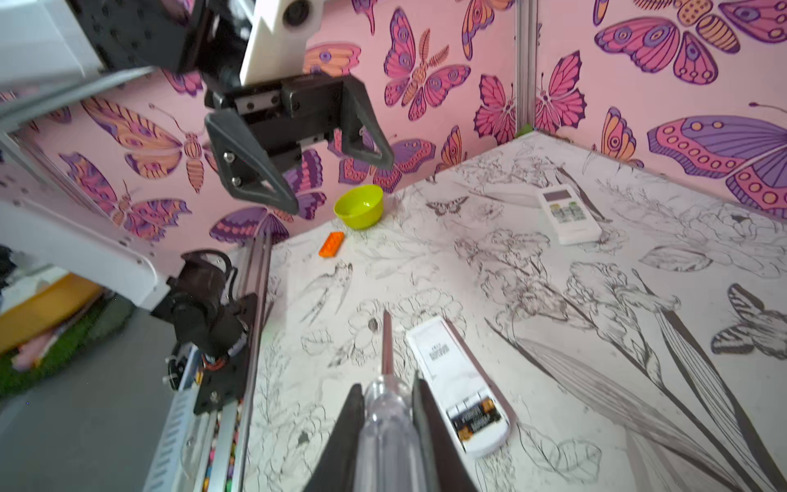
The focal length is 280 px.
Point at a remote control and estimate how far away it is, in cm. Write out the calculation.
Pixel: (572, 221)
Endpoints: (551, 223), (585, 206)
Span in the image = sqrt((585 - 551)**2 + (223 - 206)**2) = 38 px
Physical span ~ 6.1 cm
Depth = focal length * physical span / span in the image = 280 * 6.1 / 38 = 44.9 cm
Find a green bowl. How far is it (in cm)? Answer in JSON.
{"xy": [362, 197], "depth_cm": 62.7}
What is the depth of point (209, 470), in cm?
33.2
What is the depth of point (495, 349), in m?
0.334
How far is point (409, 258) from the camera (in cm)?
49.1
